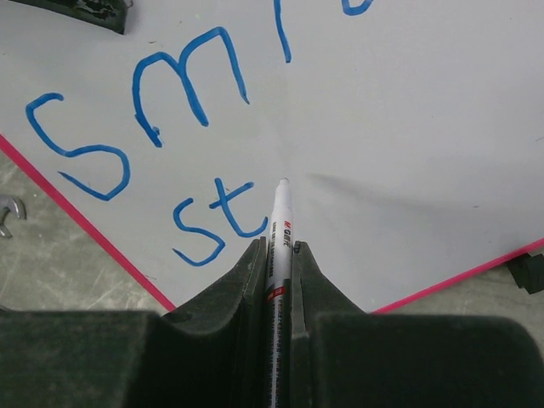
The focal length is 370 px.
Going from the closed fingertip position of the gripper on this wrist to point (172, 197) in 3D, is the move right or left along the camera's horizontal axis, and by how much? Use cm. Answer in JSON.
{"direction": "left", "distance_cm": 6.0}

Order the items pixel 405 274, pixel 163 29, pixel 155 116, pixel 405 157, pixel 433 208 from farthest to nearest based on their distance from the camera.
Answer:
pixel 405 274, pixel 433 208, pixel 405 157, pixel 155 116, pixel 163 29

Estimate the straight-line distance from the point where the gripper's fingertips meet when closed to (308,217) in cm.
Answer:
8.0

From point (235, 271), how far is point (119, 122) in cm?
12.1

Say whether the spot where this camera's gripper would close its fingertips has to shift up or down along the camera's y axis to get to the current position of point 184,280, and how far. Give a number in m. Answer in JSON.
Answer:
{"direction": "down", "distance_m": 0.032}

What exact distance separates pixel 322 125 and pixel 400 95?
44mm

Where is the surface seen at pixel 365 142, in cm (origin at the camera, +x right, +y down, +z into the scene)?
(5.2, -3.4, 20.2)

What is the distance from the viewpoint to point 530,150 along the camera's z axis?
21.3 cm

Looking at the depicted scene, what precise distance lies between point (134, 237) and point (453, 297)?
238 mm

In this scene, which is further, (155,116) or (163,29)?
(155,116)

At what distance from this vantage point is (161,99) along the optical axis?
18.2cm

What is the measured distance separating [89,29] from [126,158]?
0.062 meters

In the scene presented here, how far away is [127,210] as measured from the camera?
0.215 meters

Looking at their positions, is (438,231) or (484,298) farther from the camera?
(484,298)

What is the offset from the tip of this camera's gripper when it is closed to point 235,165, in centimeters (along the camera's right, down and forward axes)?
(-2.4, -3.9, 5.5)

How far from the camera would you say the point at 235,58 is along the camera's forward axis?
17.5 centimetres

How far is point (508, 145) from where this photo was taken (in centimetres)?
21.0

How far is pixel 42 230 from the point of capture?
400 millimetres

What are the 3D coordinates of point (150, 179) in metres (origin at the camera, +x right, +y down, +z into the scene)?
(-0.066, -0.013, 0.205)

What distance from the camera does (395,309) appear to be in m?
0.278

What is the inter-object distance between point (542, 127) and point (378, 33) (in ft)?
0.389

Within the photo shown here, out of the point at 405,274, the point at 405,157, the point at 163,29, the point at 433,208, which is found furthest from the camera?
the point at 405,274

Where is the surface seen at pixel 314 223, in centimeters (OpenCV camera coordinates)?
(2.6, 1.2, 22.9)

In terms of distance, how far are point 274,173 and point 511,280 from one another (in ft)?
0.683

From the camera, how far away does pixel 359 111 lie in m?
0.193

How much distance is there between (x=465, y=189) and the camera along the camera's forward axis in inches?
8.80

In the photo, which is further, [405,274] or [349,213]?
[405,274]
